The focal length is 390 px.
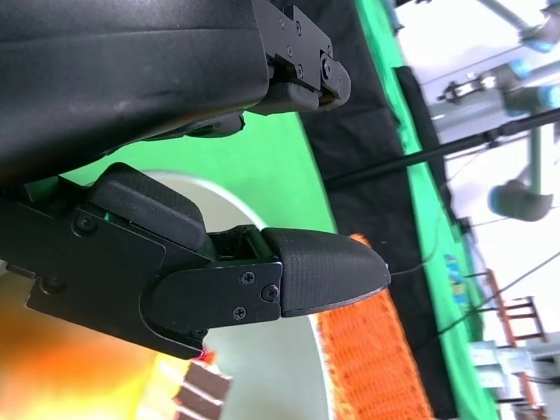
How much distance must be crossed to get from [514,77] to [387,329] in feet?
3.67

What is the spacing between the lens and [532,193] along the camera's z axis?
125.9cm

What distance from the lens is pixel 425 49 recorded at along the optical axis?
1593 mm

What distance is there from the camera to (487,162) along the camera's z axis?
1.67 metres

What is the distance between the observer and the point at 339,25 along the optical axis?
809 mm

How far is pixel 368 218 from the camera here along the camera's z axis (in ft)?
2.98

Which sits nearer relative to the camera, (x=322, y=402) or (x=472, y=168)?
(x=322, y=402)

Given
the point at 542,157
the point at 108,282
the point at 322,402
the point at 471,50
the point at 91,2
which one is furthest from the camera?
the point at 471,50

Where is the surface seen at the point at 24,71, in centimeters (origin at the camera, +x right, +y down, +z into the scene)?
(-3.1, -1.7, 4.6)

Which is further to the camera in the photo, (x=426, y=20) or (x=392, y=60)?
(x=426, y=20)

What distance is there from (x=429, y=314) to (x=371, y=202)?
0.29 m

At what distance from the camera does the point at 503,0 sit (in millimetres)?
1217

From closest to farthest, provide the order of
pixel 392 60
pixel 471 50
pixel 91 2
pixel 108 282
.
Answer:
1. pixel 91 2
2. pixel 108 282
3. pixel 392 60
4. pixel 471 50

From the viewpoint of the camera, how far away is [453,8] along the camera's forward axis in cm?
151.7

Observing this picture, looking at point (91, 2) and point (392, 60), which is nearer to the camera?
point (91, 2)

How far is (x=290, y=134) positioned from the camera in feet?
1.79

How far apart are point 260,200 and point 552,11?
137.9cm

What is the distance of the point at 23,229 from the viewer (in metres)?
0.06

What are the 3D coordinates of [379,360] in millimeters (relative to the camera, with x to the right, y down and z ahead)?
(110, 166, 432)

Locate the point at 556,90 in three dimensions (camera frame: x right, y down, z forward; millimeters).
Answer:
(821, -355, 1136)

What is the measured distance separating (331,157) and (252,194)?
0.53m

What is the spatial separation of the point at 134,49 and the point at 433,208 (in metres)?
0.95

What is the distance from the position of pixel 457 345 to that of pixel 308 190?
0.60 meters
